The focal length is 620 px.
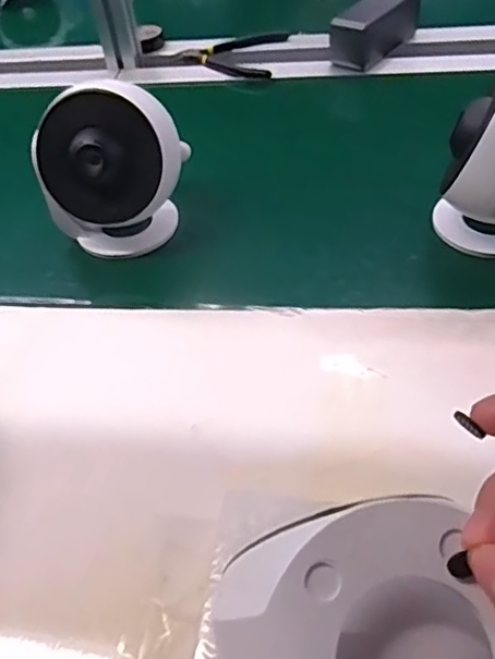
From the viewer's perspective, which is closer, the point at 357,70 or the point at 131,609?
the point at 131,609

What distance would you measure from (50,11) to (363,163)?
703mm

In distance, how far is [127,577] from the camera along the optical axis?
33.5cm

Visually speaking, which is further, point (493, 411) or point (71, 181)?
point (71, 181)

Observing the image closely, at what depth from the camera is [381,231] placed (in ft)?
2.570

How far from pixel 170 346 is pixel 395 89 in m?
0.487

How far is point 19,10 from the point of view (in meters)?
1.072

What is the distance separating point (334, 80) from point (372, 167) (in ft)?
0.380

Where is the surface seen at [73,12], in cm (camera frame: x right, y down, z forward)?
(-32.4, -59.0, 113.1)

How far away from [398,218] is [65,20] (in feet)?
2.498

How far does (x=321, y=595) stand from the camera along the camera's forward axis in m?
0.185

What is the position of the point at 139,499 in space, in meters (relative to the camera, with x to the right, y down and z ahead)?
(-0.065, 0.102, 0.367)

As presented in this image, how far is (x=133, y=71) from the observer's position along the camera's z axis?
2.649 ft

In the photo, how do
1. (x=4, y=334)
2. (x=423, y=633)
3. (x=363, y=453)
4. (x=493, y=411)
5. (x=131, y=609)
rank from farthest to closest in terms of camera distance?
(x=4, y=334)
(x=363, y=453)
(x=131, y=609)
(x=423, y=633)
(x=493, y=411)

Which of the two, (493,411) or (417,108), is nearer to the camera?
(493,411)

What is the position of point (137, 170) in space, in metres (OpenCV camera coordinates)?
(-0.086, -0.125, 0.482)

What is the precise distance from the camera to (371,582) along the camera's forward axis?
186 millimetres

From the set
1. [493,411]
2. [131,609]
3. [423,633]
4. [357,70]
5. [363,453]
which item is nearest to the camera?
[493,411]

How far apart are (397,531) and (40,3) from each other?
1.186m

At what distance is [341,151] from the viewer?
2.551ft

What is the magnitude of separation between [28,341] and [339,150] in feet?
1.576

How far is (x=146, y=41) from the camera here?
82.3 cm

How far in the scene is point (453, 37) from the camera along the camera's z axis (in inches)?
31.45
